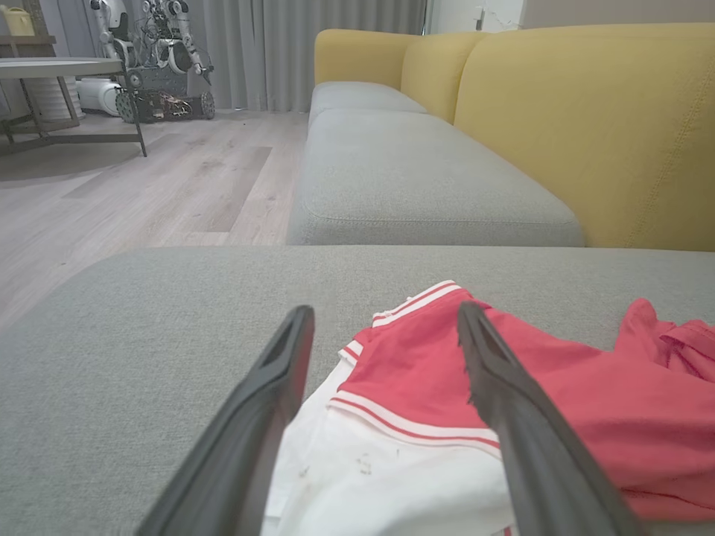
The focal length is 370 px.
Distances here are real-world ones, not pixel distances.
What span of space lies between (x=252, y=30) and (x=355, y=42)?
1.205 m

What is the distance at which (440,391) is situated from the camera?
0.760ft

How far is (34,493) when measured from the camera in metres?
0.195

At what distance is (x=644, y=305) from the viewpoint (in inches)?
12.04

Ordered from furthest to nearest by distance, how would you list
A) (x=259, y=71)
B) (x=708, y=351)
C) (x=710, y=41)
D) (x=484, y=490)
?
(x=259, y=71), (x=710, y=41), (x=708, y=351), (x=484, y=490)

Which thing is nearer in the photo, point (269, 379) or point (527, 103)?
point (269, 379)

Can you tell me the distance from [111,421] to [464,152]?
0.915 meters

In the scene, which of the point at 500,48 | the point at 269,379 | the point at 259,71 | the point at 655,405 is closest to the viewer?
the point at 269,379

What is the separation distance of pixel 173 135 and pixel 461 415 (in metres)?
2.823

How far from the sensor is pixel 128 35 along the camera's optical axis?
296.2 centimetres

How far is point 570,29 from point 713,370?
0.981 meters

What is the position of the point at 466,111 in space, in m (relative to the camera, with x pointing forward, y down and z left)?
(1.411, -0.613, -0.427)

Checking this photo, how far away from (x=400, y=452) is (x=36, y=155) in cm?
260.5

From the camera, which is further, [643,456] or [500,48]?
[500,48]

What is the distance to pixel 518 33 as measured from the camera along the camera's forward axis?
44.91 inches

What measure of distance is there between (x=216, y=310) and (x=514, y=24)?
1.979 meters

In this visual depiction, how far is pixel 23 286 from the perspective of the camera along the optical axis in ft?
3.266

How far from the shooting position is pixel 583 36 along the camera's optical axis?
31.63 inches

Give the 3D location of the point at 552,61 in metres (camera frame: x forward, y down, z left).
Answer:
(0.872, -0.513, -0.481)

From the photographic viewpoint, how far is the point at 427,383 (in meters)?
0.239

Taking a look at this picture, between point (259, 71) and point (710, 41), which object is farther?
point (259, 71)

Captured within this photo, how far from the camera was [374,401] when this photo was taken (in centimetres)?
22.2

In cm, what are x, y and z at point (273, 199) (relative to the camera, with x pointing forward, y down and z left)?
(159.6, -29.1, 35.5)
